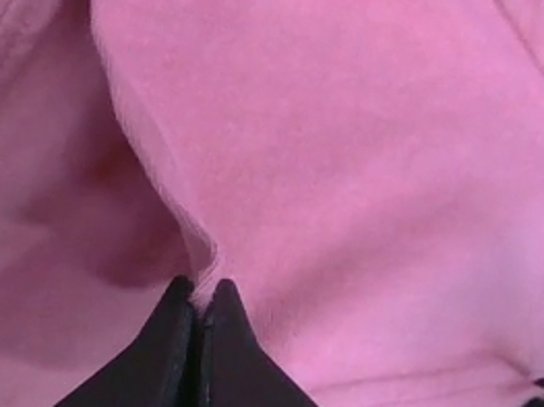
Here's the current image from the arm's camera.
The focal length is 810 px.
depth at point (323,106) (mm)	211
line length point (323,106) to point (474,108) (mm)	56
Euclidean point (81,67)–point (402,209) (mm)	96
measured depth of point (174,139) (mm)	190
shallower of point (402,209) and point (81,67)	point (81,67)
